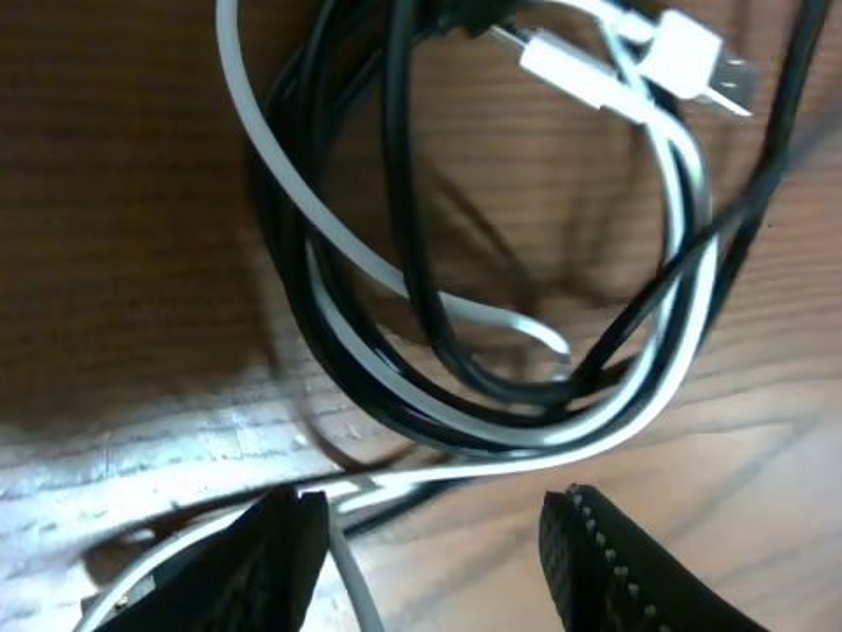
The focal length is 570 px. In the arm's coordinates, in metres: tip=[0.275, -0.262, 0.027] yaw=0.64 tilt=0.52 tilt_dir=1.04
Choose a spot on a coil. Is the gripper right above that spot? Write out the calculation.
Coil: at (504, 264)
Going straight down, the gripper lands at: (353, 428)
Offset right in the picture ~ 0.038 m
Offset up in the picture ~ 0.034 m
Picture right, in the arm's axes = (cos(yaw), sin(yaw)) = (cos(0.64), sin(0.64)) = (0.802, 0.597)
Picture up, in the arm's axes = (-sin(yaw), cos(yaw)) = (-0.597, 0.802)
Move = offset right * picture right + offset up * picture up = 0.038 * (0.802, 0.597) + 0.034 * (-0.597, 0.802) = (0.010, 0.050) m
Goal = tip + move = (0.275, -0.262) + (0.010, 0.050) = (0.285, -0.212) m
Distance to move = sqrt(0.010**2 + 0.050**2) = 0.051 m
Lined up (within 0.02 m)? 0.051 >= 0.02, so no
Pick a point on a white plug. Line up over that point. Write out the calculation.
White plug: at (686, 55)
Going straight down, the gripper lands at: (353, 428)
Offset right in the picture ~ 0.074 m
Offset up in the picture ~ 0.081 m
Picture right, in the arm's axes = (cos(yaw), sin(yaw)) = (cos(0.64), sin(0.64)) = (0.802, 0.597)
Picture up, in the arm's axes = (-sin(yaw), cos(yaw)) = (-0.597, 0.802)
Move = offset right * picture right + offset up * picture up = 0.074 * (0.802, 0.597) + 0.081 * (-0.597, 0.802) = (0.011, 0.109) m
Goal = tip + move = (0.275, -0.262) + (0.011, 0.109) = (0.286, -0.153) m
Distance to move = sqrt(0.011**2 + 0.109**2) = 0.110 m
Lined up before the move (within 0.02 m)? 0.110 >= 0.02, so no
